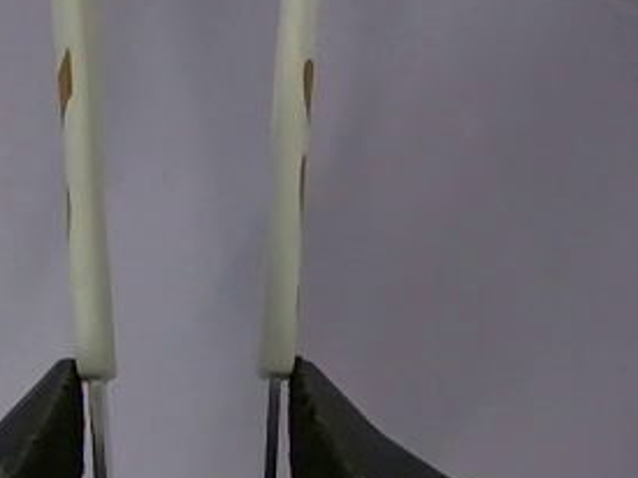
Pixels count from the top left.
the depth at the lavender tray at column 548, row 205?
23.4 centimeters
If I'm looking through this camera, how far away is the point at column 203, row 189?
22.1 centimeters
How far away from the viewer does the point at column 112, row 446 sit?
22.6 centimeters
